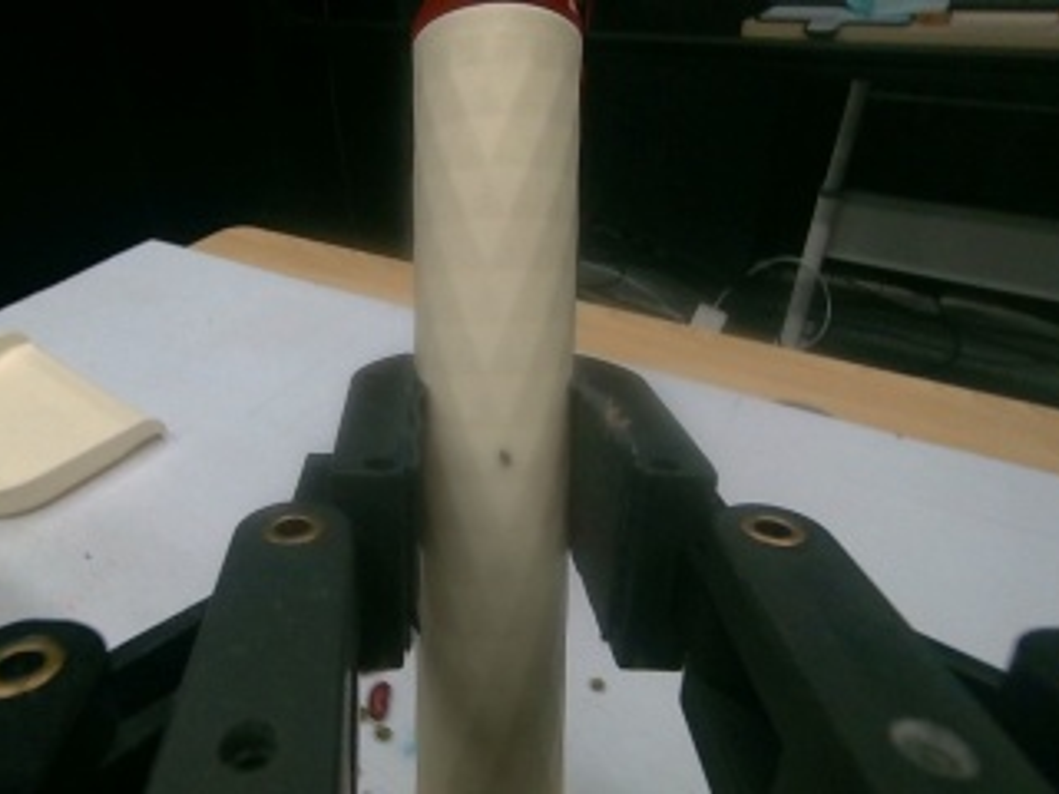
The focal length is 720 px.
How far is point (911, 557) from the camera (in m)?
0.307
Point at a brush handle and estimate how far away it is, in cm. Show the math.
Pixel: (494, 382)
Edges: (425, 397), (567, 397)
Apparent span = 567 - 425 = 142 px
Physical span ≈ 1.9 cm
Distance from the camera = focal length · physical span / apparent span = 720 · 1.9 / 142 = 9.6 cm
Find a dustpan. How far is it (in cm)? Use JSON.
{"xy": [4, 411], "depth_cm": 43.2}
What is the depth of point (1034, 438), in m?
0.389
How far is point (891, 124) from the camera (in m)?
1.375
